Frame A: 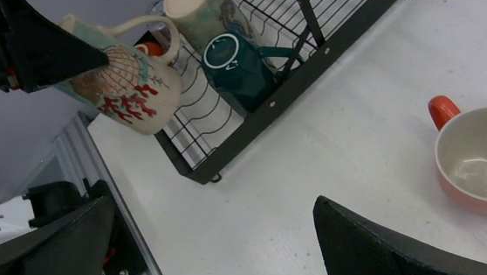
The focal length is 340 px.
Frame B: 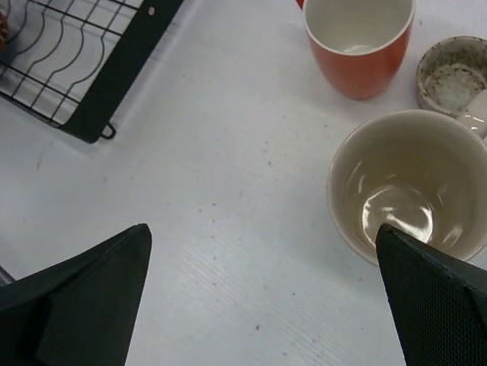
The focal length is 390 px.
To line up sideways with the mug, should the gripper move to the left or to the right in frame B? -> Right
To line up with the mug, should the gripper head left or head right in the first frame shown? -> Right
